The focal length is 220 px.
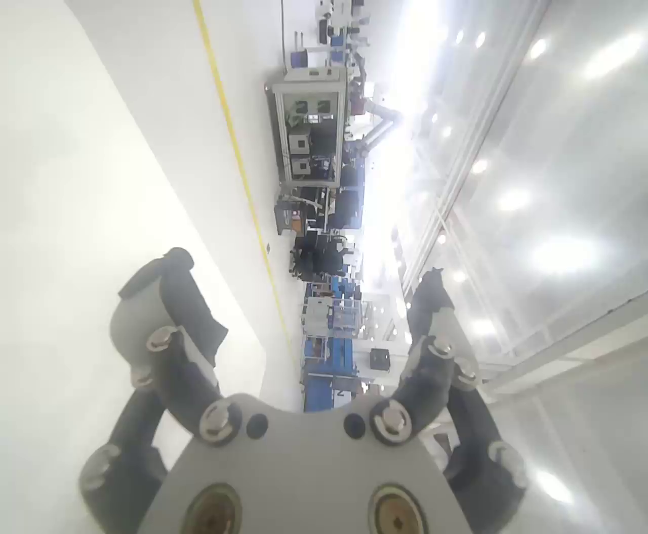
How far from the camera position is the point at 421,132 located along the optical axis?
5.529m

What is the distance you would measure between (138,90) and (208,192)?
0.676 m

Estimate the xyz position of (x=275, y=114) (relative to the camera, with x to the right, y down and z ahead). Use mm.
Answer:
(-480, -1971, 2956)

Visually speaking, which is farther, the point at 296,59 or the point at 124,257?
the point at 296,59

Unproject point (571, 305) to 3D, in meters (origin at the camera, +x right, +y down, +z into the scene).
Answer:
(3.726, 0.577, 3.243)

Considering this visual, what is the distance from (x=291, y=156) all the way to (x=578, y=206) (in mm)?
3859

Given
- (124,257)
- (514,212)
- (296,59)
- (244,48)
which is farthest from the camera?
(514,212)

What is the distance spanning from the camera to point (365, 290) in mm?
6427

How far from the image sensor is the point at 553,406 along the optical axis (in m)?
3.491

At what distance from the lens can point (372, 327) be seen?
241.81 inches

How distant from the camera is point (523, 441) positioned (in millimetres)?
3606

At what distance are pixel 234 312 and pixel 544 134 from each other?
196.95 inches

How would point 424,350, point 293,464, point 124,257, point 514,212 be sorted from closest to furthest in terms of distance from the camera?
1. point 293,464
2. point 424,350
3. point 124,257
4. point 514,212

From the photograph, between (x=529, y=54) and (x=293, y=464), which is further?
(x=529, y=54)

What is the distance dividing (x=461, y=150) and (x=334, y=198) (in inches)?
117.51

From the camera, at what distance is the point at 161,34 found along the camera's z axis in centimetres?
115.9

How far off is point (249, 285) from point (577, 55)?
5271 mm

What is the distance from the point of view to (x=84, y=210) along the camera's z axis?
0.234 meters

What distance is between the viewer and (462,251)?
15.471 feet

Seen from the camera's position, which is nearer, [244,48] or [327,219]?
[244,48]

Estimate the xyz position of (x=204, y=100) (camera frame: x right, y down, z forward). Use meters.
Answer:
(-0.737, -1.126, 1.548)

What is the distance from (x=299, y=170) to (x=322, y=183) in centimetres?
39.2

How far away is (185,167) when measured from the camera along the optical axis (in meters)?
1.411
